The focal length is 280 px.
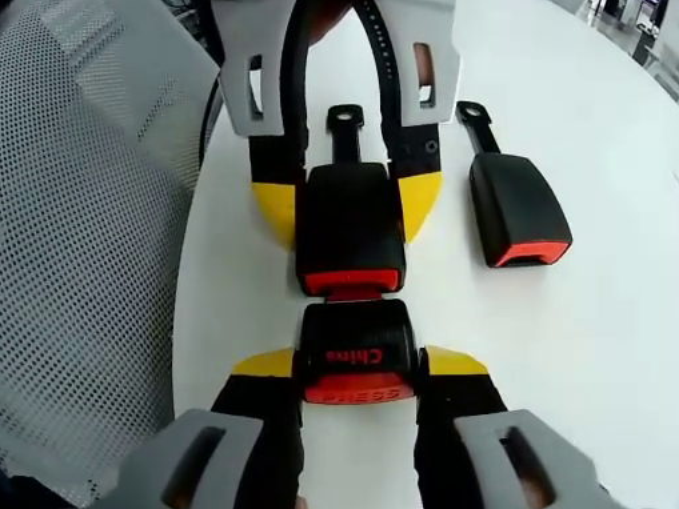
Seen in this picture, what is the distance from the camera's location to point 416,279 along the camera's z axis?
15.1 cm

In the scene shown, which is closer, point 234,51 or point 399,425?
point 234,51

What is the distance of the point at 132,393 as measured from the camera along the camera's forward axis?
117 mm

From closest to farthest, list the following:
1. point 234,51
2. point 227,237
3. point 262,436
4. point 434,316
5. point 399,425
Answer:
1. point 262,436
2. point 234,51
3. point 399,425
4. point 434,316
5. point 227,237

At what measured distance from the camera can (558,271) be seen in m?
0.146

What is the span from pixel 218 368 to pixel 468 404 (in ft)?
0.401

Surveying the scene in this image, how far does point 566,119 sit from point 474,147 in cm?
17.2

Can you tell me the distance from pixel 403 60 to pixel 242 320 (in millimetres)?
147

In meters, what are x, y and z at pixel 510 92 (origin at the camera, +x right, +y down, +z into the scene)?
(0.190, -0.177, 0.234)

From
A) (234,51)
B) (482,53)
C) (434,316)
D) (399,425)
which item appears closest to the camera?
(234,51)

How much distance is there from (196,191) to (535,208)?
0.739ft

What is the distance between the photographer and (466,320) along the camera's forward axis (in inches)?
5.46

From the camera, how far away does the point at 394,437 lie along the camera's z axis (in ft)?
0.377

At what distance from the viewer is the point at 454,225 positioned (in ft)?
0.540

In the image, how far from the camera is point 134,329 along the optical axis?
13.5 centimetres

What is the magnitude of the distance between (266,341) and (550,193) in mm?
183

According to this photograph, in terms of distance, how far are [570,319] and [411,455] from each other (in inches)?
4.91

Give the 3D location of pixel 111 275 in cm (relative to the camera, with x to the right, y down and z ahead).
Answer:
(-13.8, 1.6, 13.0)

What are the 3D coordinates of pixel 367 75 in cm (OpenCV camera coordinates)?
(2.8, -18.3, 24.7)

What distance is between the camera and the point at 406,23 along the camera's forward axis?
76mm

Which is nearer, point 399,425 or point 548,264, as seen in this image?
point 399,425

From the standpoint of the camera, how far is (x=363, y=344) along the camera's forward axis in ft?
0.384

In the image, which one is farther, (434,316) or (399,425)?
(434,316)
